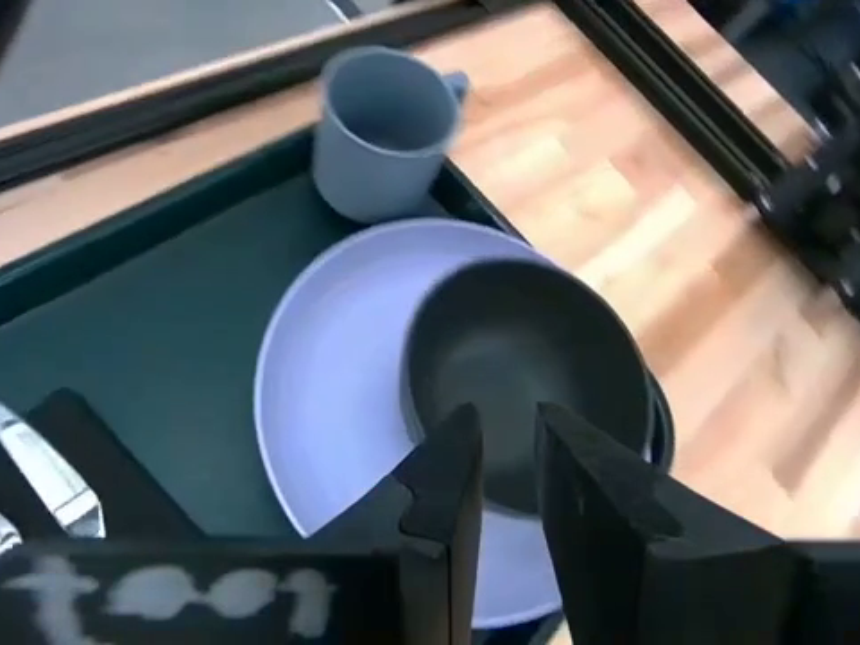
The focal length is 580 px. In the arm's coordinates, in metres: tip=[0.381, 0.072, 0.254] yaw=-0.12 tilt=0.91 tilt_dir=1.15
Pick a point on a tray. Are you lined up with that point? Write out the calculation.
Tray: at (153, 269)
Spot straight below the gripper: (313, 573)
Gap right in the image ~ -0.121 m
Gap up in the image ~ 0.171 m
Image right, in the arm's axes = (cos(yaw), sin(yaw)) = (cos(-0.12), sin(-0.12)) = (0.993, -0.120)
Image up, in the arm's axes = (-sin(yaw), cos(yaw)) = (0.120, 0.993)
Move = gap right * image right + gap up * image up = -0.121 * (0.993, -0.120) + 0.171 * (0.120, 0.993) = (-0.100, 0.184) m
New position = tip + move = (0.381, 0.072) + (-0.100, 0.184) = (0.281, 0.256) m
Length of the move = sqrt((-0.100)**2 + 0.184**2) = 0.209 m
Lined up (within 0.02 m)? 0.209 >= 0.02, so no
